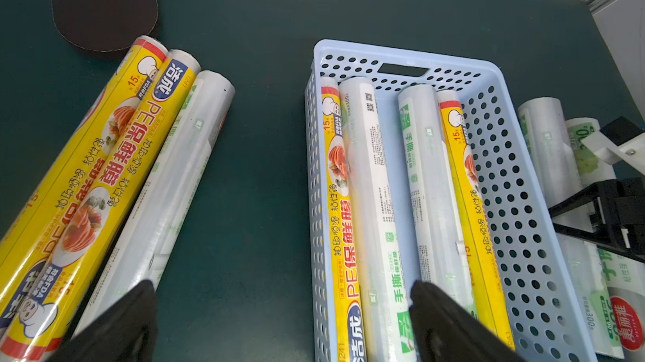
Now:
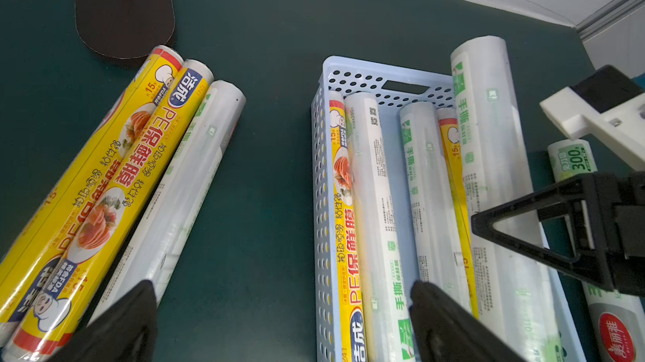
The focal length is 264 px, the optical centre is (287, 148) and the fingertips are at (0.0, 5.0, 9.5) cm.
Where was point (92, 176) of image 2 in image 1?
[74, 176]
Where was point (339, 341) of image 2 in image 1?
[335, 337]
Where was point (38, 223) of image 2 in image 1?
[20, 227]
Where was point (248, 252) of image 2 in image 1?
[242, 247]
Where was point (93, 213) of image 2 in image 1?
[78, 214]
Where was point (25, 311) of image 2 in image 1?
[12, 317]
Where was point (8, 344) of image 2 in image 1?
out of view
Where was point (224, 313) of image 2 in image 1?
[218, 311]
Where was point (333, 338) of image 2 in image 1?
[329, 335]
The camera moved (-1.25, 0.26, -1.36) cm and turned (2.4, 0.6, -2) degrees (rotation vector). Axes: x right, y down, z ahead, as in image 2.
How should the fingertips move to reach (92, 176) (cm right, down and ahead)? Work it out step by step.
In image 1: (74, 176)
Lens distortion: small
Without the rotation = (74, 176) rotated by (-2.4, -0.6, 2) degrees = (67, 180)
Disparity in x = 67 - 92 = -25 px
Pixels from centre = 67 - 287 = -220 px
Depth = (focal length · move right - pixels from centre · move ahead) / disparity = (264 · (-1.25) - (-220) · (-1.36)) / (-25) = (-330 - 299.2) / (-25) = -629.2 / (-25) = 25.2 cm
Right of the camera ≈ -18.7 cm
Down from the camera ≈ 2.5 cm
Offset = (right, down, depth) - fingertips = (-18.7, 2.5, 25.2) - (0.0, 5.0, 9.5) = (-18.7, -2.5, 15.7) cm
Between the fingers? no
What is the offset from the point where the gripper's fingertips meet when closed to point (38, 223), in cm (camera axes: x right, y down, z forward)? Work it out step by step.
In image 1: (20, 227)
Lens distortion: small
Without the rotation = (20, 227) rotated by (-2.4, -0.6, 2) degrees = (8, 230)
Disparity in x = 8 - 38 = -30 px
Pixels from centre = 8 - 287 = -279 px
Depth = (focal length · move right - pixels from centre · move ahead) / disparity = (264 · (-1.25) - (-279) · (-1.36)) / (-30) = (-330 - 379.44) / (-30) = -709.44 / (-30) = 23.6 cm
Right of the camera ≈ -22.3 cm
Down from the camera ≈ 6.4 cm
Offset = (right, down, depth) - fingertips = (-22.3, 6.4, 23.6) - (0.0, 5.0, 9.5) = (-22.3, 1.4, 14.1) cm
Between the fingers? no
